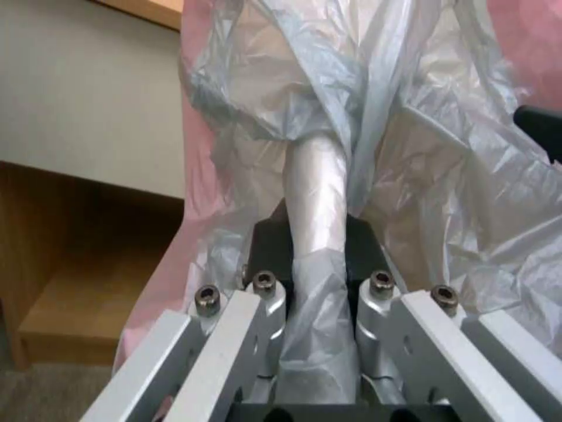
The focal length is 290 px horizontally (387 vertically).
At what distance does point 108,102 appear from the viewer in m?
0.31

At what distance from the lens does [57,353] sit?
459 mm

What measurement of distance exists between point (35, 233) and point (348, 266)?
0.50 m

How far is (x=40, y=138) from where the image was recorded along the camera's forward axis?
0.32 metres

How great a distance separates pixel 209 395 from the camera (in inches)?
2.41

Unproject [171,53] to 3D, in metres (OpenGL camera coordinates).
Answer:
(-0.112, 0.121, -0.294)

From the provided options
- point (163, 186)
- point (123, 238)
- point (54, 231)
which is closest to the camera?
point (163, 186)

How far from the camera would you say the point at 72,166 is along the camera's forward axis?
1.106 feet

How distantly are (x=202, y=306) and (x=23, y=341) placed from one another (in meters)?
0.52

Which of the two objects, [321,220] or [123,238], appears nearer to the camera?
[321,220]

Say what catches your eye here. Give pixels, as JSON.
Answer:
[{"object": "garbage bag", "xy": [410, 146]}]

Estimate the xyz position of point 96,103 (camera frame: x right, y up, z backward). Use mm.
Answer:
(-199, 86, -307)

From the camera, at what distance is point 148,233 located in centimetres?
63.4

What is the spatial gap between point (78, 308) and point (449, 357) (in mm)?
562

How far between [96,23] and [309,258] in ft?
0.96

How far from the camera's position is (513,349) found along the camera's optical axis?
2.71 inches

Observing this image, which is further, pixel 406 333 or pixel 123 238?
pixel 123 238

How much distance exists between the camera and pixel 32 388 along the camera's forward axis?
1.464 feet
